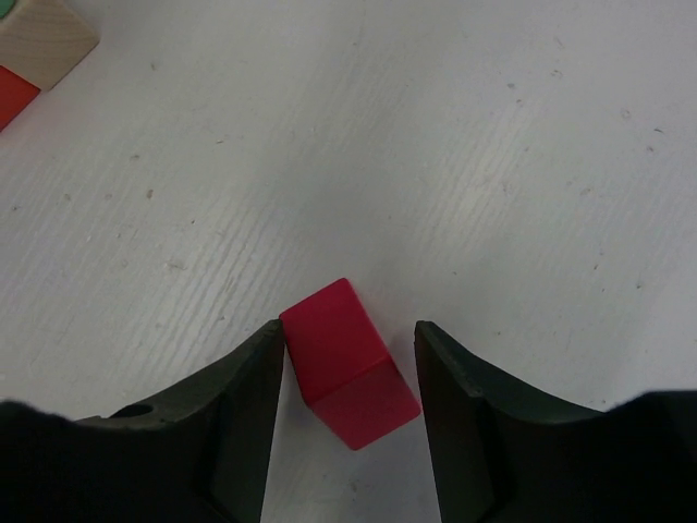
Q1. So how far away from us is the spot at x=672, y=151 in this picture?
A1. About 0.163 m.

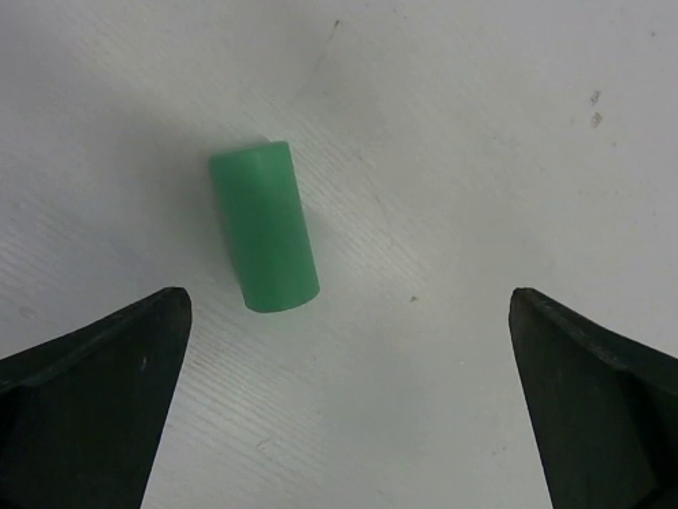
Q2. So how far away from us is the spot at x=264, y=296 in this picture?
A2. About 0.197 m.

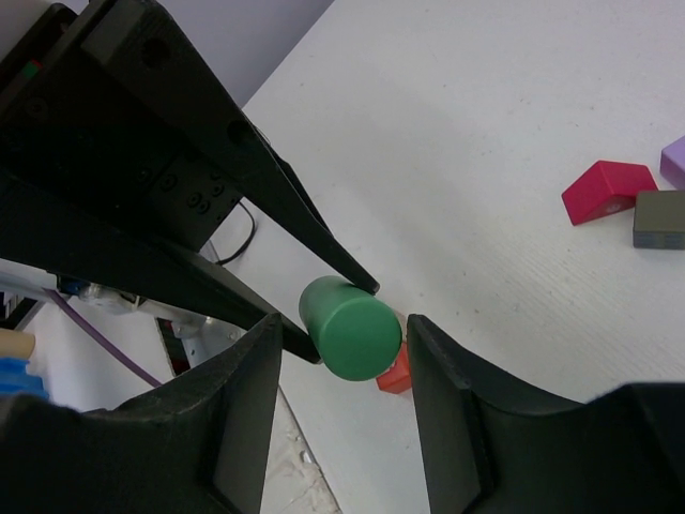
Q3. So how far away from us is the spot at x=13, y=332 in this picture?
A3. About 0.692 m.

